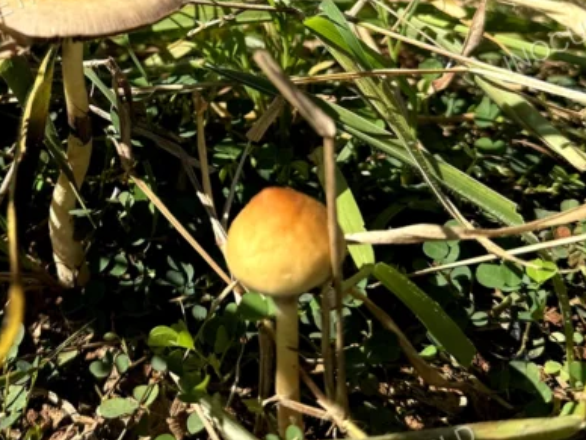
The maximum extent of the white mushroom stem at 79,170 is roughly 5.9 cm.
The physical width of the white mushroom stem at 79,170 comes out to 0.6 cm.
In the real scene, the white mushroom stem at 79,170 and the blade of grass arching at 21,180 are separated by 1.5 cm, point to point.
